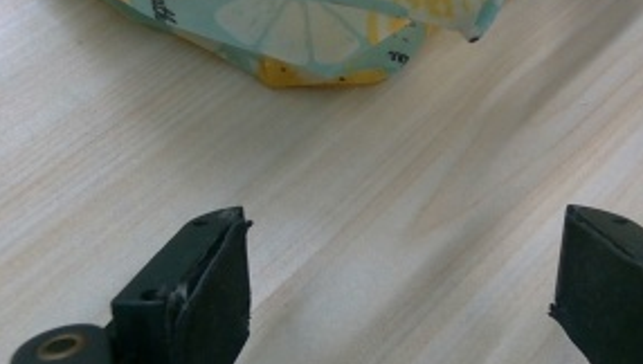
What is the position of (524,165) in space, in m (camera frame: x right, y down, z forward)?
(0.059, -0.005, 0.137)

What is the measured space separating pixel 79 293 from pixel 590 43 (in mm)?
169

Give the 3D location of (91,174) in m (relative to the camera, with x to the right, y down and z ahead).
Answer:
(-0.064, -0.002, 0.143)

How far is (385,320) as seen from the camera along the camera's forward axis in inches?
4.71

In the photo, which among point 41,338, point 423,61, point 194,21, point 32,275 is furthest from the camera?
point 423,61

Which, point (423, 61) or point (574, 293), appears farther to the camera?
point (423, 61)

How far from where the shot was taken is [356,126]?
0.478ft

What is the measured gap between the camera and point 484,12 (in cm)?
7.6

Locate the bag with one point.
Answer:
(318, 10)

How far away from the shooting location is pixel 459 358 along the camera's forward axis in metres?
0.114

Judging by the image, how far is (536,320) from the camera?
0.117m

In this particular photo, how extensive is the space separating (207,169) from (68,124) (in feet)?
0.148

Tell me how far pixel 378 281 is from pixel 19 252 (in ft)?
0.308

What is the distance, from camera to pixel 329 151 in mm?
142

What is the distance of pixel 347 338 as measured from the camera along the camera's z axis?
0.118 meters

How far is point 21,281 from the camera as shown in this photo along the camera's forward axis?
13.0 cm

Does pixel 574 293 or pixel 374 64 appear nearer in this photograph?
pixel 574 293
